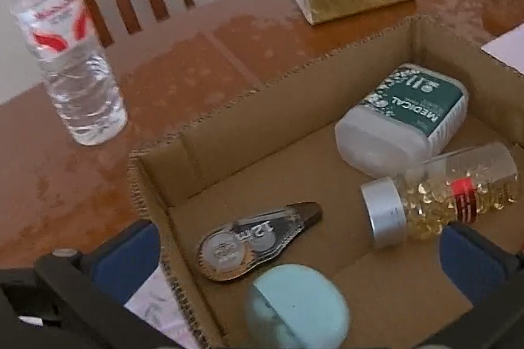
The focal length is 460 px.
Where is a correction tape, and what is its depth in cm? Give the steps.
Location: (256, 244)
Edge pixels: (198, 269), (317, 204)
Span in pixels = √((317 − 198)² + (269 − 204)²) = 136 px
Physical span ≈ 8.6 cm
Distance = focal length × physical span / span in pixels = 460 × 8.6 / 136 = 29.1 cm
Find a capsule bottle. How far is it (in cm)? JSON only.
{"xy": [446, 193], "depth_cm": 23.7}
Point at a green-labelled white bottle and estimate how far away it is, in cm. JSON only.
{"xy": [403, 114], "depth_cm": 29.0}
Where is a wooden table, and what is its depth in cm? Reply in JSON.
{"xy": [19, 172], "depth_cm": 38.6}
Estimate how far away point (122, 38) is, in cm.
109.5
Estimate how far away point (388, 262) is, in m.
0.262
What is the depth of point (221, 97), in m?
0.424
